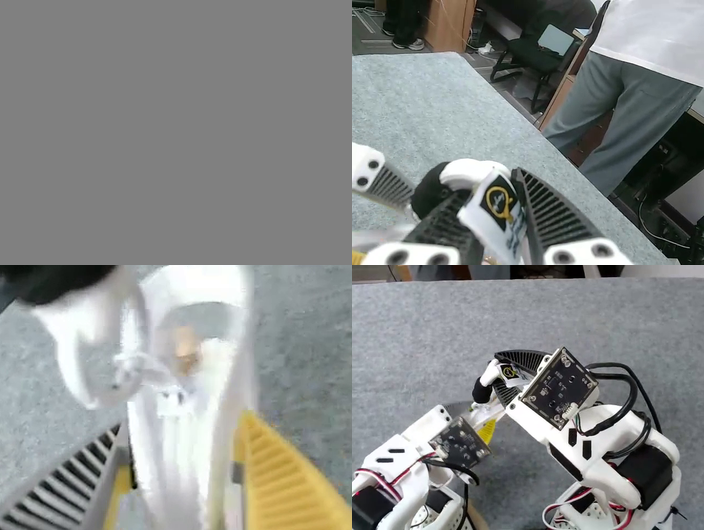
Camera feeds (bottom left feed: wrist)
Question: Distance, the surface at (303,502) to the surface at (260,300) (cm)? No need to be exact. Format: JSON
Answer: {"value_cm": 30}

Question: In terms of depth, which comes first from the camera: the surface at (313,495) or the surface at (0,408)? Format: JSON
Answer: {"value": "surface at (313,495)"}

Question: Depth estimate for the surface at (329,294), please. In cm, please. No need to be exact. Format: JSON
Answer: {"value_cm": 36}

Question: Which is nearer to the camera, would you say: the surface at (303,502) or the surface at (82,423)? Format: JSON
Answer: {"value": "surface at (303,502)"}

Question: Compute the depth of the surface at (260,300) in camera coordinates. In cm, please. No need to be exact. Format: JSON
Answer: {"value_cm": 38}

